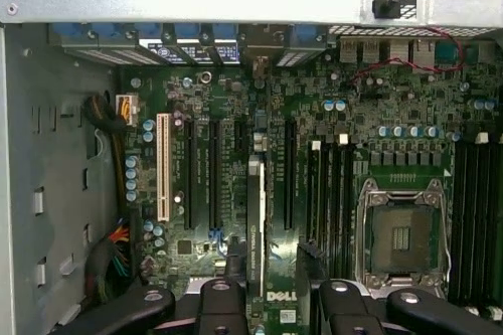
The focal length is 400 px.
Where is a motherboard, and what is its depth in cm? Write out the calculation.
Position in the image: (301, 145)
Opposite edges: (130, 223), (480, 181)
Apparent span = √((480 - 130)² + (223 - 181)²) = 353 px
True span ≈ 29.2 cm
Depth = focal length × true span / apparent span = 400 × 29.2 / 353 = 33.1 cm
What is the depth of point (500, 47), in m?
0.303
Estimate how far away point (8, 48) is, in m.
0.178
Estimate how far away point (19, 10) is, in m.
0.169
